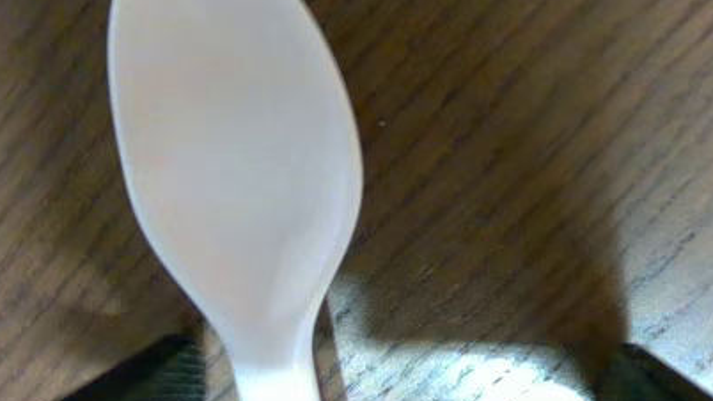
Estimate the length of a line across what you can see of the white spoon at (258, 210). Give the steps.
Physical size: about 3.5 cm
Edge pixels: (148, 239), (361, 185)
Size in the image = sqrt((361 - 148)^2 + (239 - 185)^2) = 220 px
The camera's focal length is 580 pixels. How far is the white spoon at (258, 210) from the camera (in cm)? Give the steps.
Distance from the camera = focal length * physical size / size in the image = 580 * 3.5 / 220 = 9.2 cm
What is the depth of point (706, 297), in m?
0.093
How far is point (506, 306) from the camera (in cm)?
9.4
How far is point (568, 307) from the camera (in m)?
0.094
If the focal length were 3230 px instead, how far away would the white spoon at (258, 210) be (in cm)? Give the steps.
Distance from the camera = focal length * physical size / size in the image = 3230 * 3.5 / 220 = 51.4 cm
